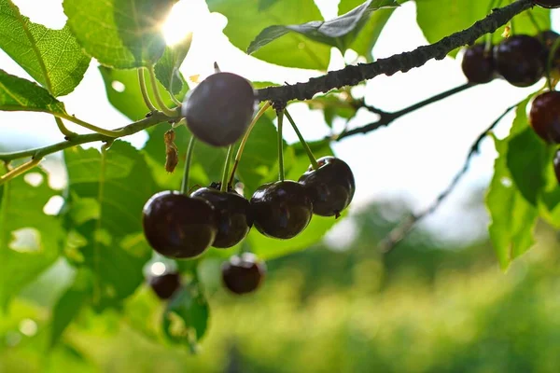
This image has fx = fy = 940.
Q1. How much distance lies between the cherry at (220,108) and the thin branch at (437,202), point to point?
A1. 8.7 inches

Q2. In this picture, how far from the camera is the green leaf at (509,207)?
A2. 15.8 inches

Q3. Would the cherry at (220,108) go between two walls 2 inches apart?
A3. yes

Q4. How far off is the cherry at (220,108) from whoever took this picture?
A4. 9.0 inches

